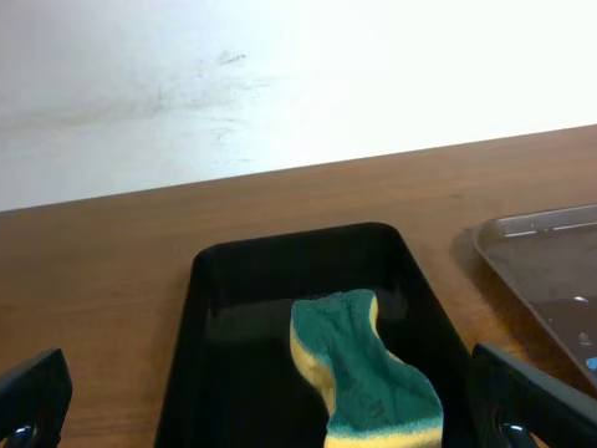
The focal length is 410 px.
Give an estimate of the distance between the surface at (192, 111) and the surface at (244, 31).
~13.0 cm

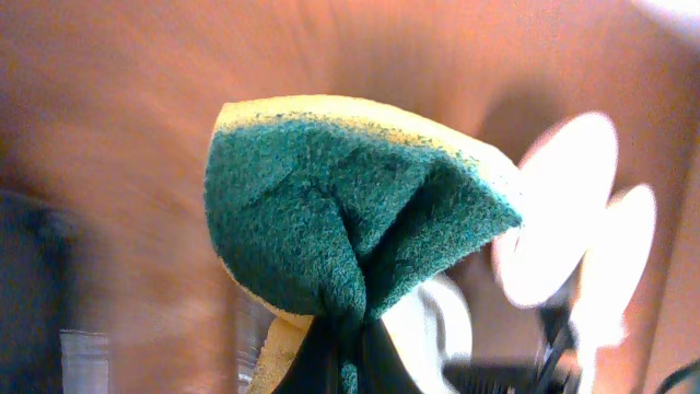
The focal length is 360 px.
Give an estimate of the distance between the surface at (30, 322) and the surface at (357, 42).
~20.5 cm

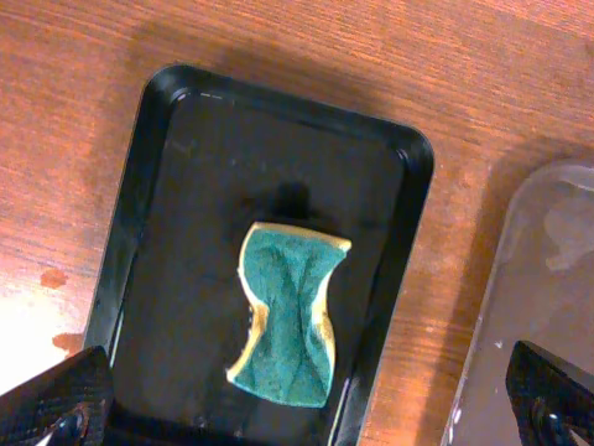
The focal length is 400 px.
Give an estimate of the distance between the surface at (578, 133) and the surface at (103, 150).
~35.4 cm

